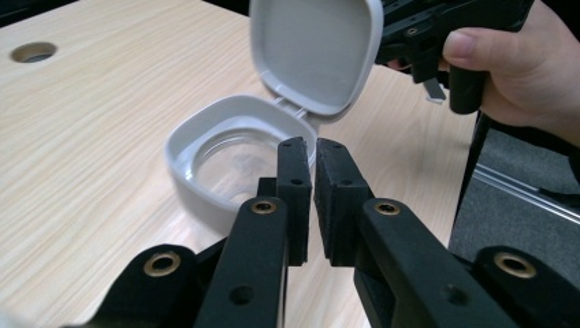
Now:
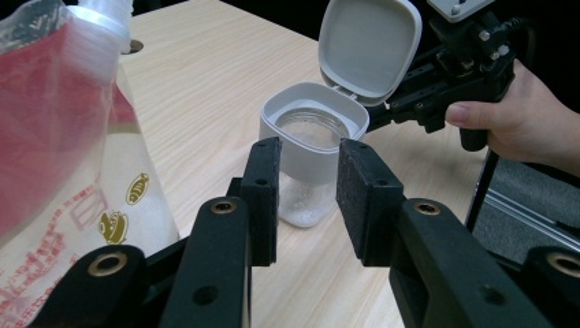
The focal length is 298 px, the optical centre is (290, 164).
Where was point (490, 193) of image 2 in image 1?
[473, 165]
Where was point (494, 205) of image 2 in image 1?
[478, 178]
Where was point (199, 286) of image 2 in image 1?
on the gripper
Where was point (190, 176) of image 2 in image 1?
[108, 221]
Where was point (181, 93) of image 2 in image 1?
[102, 107]
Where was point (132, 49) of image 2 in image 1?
[42, 54]
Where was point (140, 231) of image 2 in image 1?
out of view
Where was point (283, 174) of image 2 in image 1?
[205, 227]
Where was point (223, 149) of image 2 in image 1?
[152, 178]
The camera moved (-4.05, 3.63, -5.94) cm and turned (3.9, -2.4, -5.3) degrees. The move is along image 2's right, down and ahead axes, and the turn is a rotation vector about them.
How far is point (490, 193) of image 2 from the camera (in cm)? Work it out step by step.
In image 1: (473, 165)
Lens distortion: small
Without the rotation = (473, 165) rotated by (-3.9, 2.4, 5.3) degrees = (490, 204)
Shift in y = 204 - 193 = 11 px
Pixels from centre = 204 - 164 = 40 px
Depth = (focal length * move down - pixels from centre * move ahead) / shift = (298 * 3.63 - 40 * (-5.94)) / 11 = (1081.74 - (-237.6)) / 11 = 1319.34 / 11 = 119.9 cm
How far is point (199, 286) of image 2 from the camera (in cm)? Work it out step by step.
In image 1: it moves with the camera, so can't triangulate
Depth: about 5.2 cm
